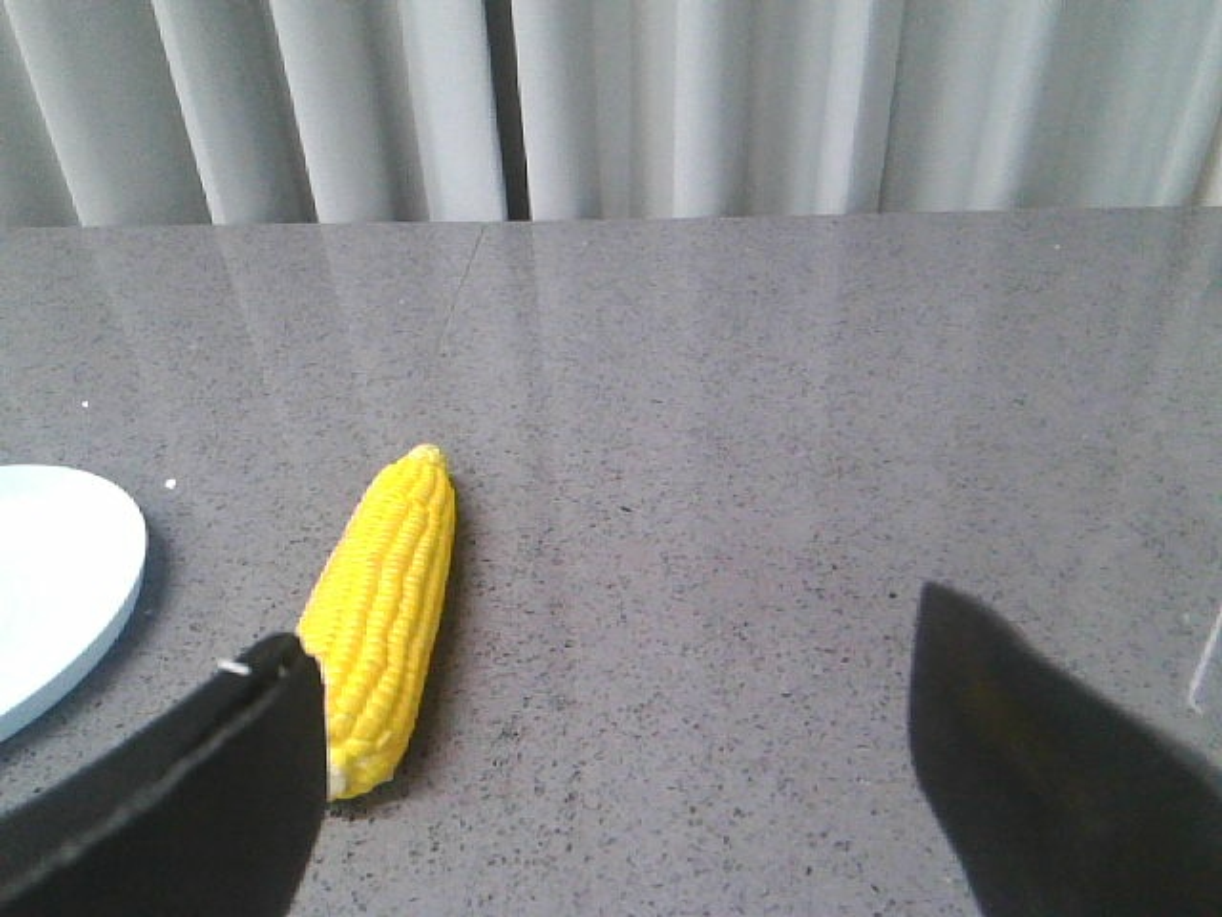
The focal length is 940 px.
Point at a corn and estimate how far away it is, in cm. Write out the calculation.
Pixel: (367, 625)
Endpoints: (309, 604), (433, 633)
Size in the image = sqrt((433 - 309)^2 + (633 - 604)^2) = 127 px
Actual size: about 4.6 cm
Depth = focal length * actual size / size in the image = 940 * 4.6 / 127 = 34.0 cm
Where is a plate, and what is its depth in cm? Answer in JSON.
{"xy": [73, 539], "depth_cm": 43.5}
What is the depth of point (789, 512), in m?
0.443
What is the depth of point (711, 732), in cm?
34.3
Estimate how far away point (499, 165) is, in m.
0.743
